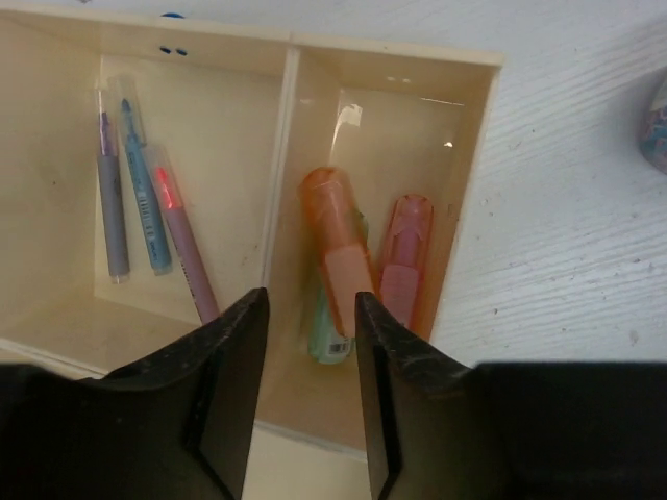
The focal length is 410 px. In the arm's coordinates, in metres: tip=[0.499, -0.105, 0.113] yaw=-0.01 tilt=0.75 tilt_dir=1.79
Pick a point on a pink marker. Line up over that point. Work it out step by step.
Pink marker: pixel (409, 231)
Going straight down, the gripper lands at: (337, 272)
Offset right in the image ~ 0.033 m
Offset up in the image ~ 0.018 m
Image right, in the arm's axes = (cos(yaw), sin(yaw)) = (cos(-0.01), sin(-0.01)) = (1.000, -0.010)
Image up, in the arm's axes = (-sin(yaw), cos(yaw)) = (0.010, 1.000)
Move = offset right * image right + offset up * image up = 0.033 * (1.000, -0.010) + 0.018 * (0.010, 1.000) = (0.033, 0.018) m
Goal = tip + move = (0.499, -0.105) + (0.033, 0.018) = (0.532, -0.087) m
Length of the move = sqrt(0.033**2 + 0.018**2) = 0.038 m
Lined up to begin with (within 0.02 m)? 0.038 >= 0.02, so no
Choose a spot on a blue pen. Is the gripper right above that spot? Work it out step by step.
Blue pen: pixel (121, 83)
Going straight down, the gripper lands at: (337, 272)
Offset right in the image ~ -0.137 m
Offset up in the image ~ 0.103 m
Image right, in the arm's axes = (cos(yaw), sin(yaw)) = (cos(-0.01), sin(-0.01)) = (1.000, -0.010)
Image up, in the arm's axes = (-sin(yaw), cos(yaw)) = (0.010, 1.000)
Move = offset right * image right + offset up * image up = -0.137 * (1.000, -0.010) + 0.103 * (0.010, 1.000) = (-0.136, 0.104) m
Goal = tip + move = (0.499, -0.105) + (-0.136, 0.104) = (0.363, -0.001) m
Length of the move = sqrt((-0.136)**2 + 0.104**2) = 0.171 m
Lined up (within 0.02 m)? 0.171 >= 0.02, so no
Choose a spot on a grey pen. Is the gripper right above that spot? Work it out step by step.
Grey pen: pixel (107, 153)
Going straight down, the gripper lands at: (337, 272)
Offset right in the image ~ -0.148 m
Offset up in the image ~ 0.063 m
Image right, in the arm's axes = (cos(yaw), sin(yaw)) = (cos(-0.01), sin(-0.01)) = (1.000, -0.010)
Image up, in the arm's axes = (-sin(yaw), cos(yaw)) = (0.010, 1.000)
Move = offset right * image right + offset up * image up = -0.148 * (1.000, -0.010) + 0.063 * (0.010, 1.000) = (-0.147, 0.064) m
Goal = tip + move = (0.499, -0.105) + (-0.147, 0.064) = (0.352, -0.041) m
Length of the move = sqrt((-0.147)**2 + 0.064**2) = 0.160 m
Lined up (within 0.02 m)? 0.160 >= 0.02, so no
